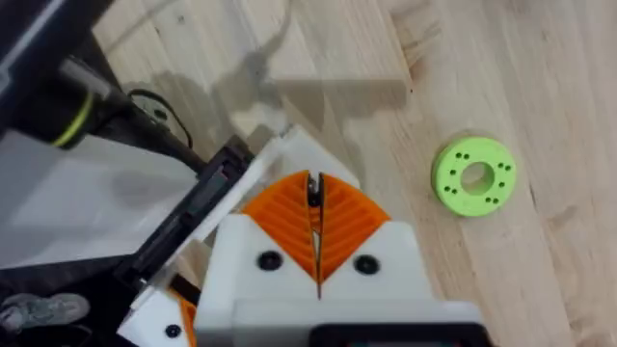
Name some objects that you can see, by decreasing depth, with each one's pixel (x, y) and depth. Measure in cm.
1. gray shoe: [18, 312]; 110.5 cm
2. lime green plastic ring: [491, 191]; 38.7 cm

